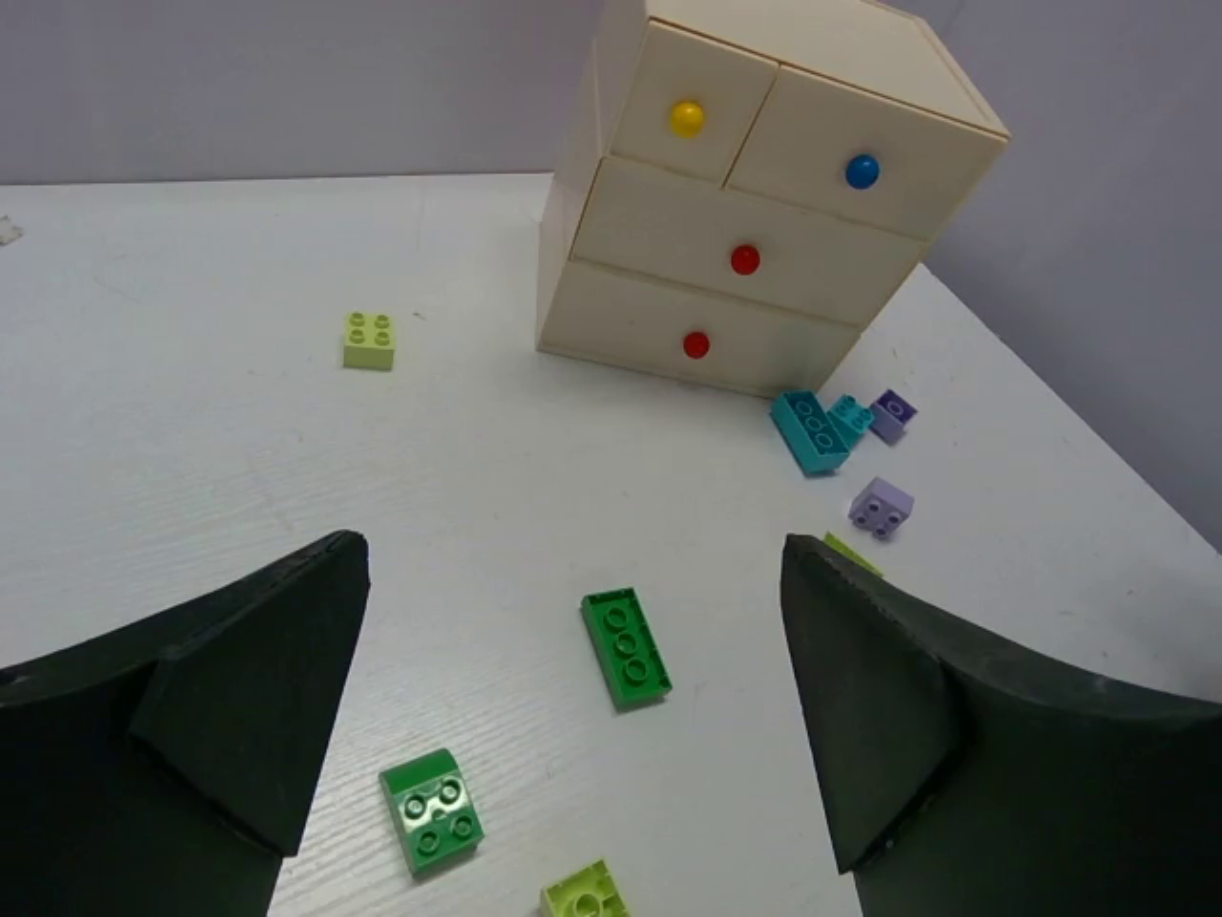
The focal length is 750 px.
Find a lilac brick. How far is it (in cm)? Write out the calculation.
Location: (881, 507)
Edges: (860, 495), (901, 522)
Apparent span = sqrt((901 - 860)^2 + (522 - 495)^2) = 49 px
Real span ≈ 3.5 cm
Distance from the camera = focal length * real span / apparent span = 750 * 3.5 / 49 = 53.6 cm
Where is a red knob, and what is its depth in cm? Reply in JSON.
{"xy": [745, 258], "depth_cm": 49.3}
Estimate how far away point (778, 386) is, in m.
0.598
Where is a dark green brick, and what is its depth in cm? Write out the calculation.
Location: (625, 648)
Edges: (603, 592), (646, 702)
Apparent span = sqrt((646 - 603)^2 + (702 - 592)^2) = 118 px
Real span ≈ 6.7 cm
Distance from the camera = focal length * real span / apparent span = 750 * 6.7 / 118 = 42.6 cm
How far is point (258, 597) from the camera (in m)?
0.106
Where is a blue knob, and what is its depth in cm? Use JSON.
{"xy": [863, 170], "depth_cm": 43.8}
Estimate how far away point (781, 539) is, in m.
0.517
